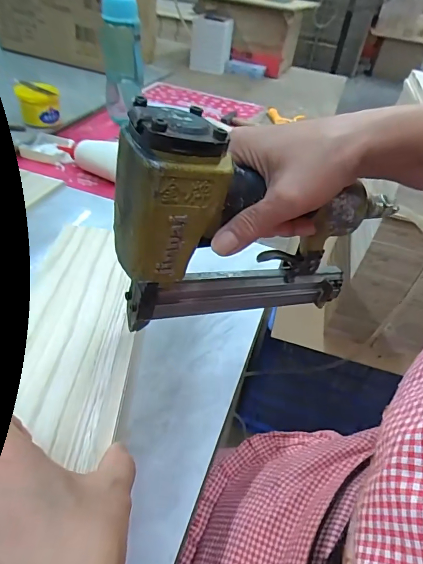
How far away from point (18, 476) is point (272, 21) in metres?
1.453

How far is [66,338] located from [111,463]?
12.3 cm

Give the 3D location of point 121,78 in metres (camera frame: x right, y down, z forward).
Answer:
(-0.200, -0.449, 0.860)

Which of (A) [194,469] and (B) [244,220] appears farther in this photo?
(A) [194,469]

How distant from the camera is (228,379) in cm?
37.9

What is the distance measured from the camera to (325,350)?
79.4 centimetres

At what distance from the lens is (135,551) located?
0.868ft

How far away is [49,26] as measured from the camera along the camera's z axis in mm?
1075

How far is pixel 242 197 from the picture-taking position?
0.258 meters

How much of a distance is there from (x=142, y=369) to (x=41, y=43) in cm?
114.6

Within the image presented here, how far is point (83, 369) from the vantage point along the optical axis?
0.968 feet

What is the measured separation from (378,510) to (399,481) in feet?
0.050

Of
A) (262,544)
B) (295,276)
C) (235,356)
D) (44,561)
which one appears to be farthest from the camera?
(235,356)

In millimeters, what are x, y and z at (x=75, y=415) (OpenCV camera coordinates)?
(-93, 92, 266)

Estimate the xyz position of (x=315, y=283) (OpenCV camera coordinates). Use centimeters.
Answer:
(10.0, 0.2, 37.5)

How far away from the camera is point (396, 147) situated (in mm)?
252

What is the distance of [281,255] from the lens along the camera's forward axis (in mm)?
339

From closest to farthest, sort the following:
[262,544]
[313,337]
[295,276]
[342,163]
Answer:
[342,163] < [262,544] < [295,276] < [313,337]

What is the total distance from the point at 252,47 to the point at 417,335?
44.27 inches

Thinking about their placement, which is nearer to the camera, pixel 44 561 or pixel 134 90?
pixel 44 561

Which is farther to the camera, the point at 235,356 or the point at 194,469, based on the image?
the point at 235,356

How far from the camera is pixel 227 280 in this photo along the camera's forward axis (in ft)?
1.067

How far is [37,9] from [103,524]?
1.284 m
